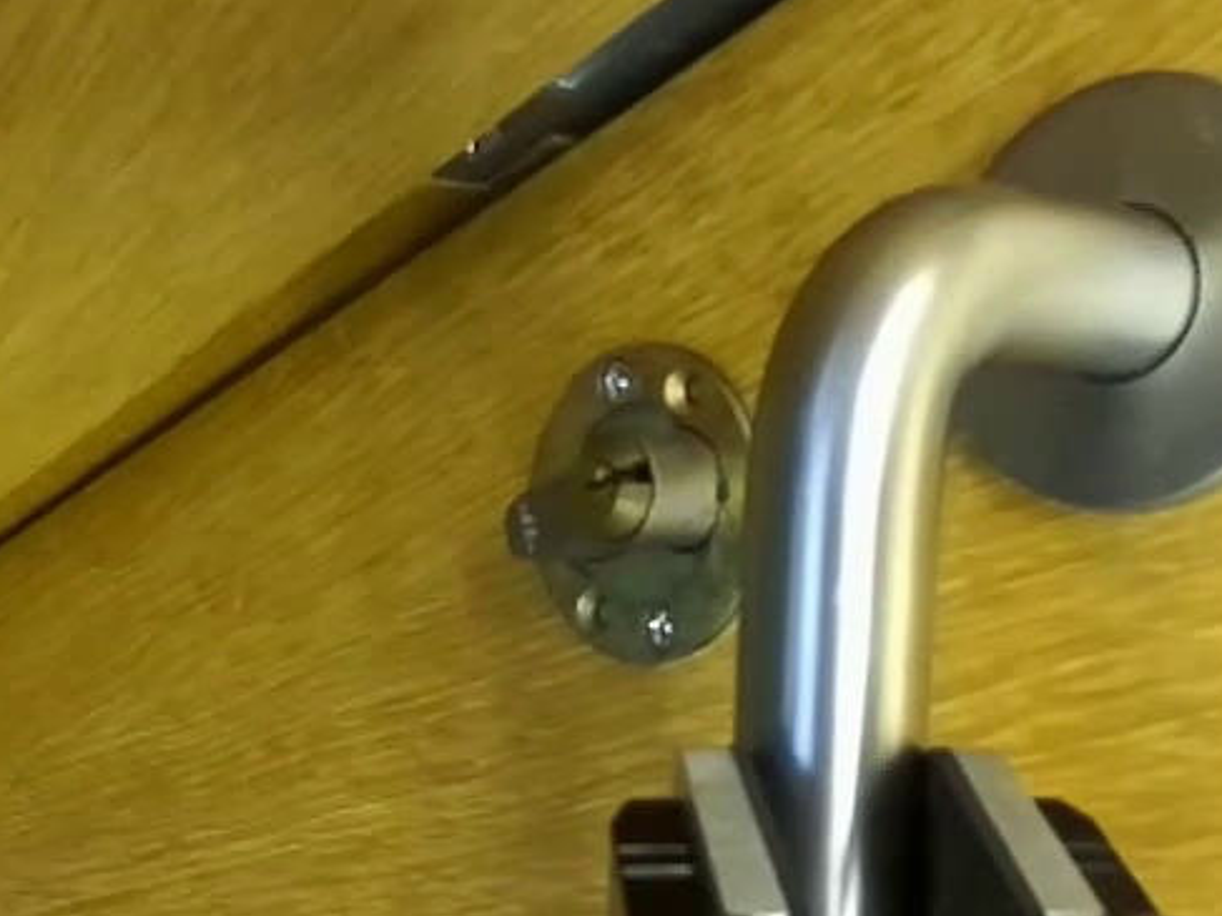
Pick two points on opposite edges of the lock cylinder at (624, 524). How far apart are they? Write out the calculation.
True span ≈ 4.5 cm
Endpoints: (616, 658), (635, 345)
Span in the image = sqrt((635 - 616)^2 + (658 - 345)^2) = 314 px
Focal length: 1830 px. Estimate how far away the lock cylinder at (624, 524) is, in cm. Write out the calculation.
Distance = focal length * true span / span in the image = 1830 * 4.5 / 314 = 26.2 cm
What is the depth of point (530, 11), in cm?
20.5
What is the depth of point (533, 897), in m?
0.29
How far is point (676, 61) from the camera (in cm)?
24.5
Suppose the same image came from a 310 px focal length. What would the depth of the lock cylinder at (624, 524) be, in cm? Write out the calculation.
Distance = focal length * true span / span in the image = 310 * 4.5 / 314 = 4.4 cm
